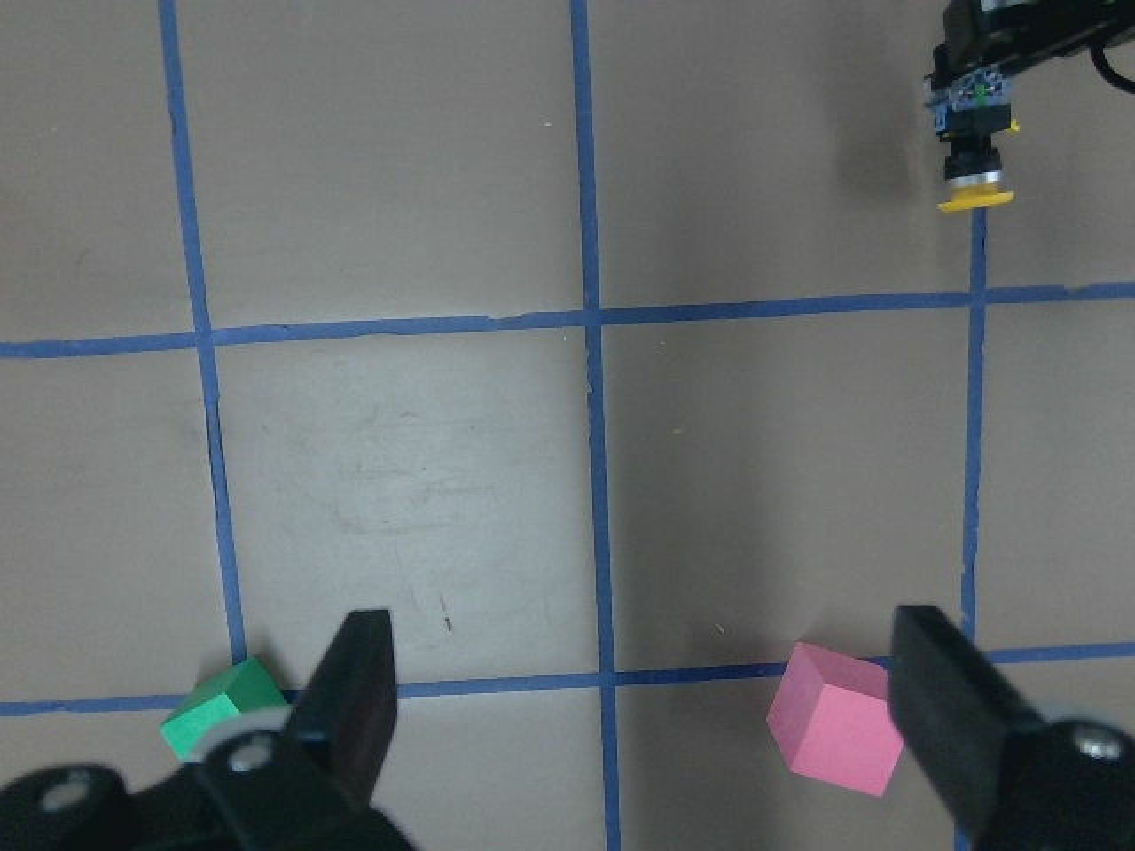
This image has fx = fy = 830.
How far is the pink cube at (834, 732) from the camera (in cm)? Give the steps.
Real size ~ 7.7 cm
Opposite edges: (821, 778), (857, 659)
Apparent size = sqrt((857 - 821)**2 + (778 - 659)**2) = 124 px
Distance from the camera = focal length * real size / apparent size = 830 * 7.7 / 124 = 51.5 cm
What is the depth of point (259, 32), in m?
0.480
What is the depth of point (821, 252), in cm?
50.6
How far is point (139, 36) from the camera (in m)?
0.479
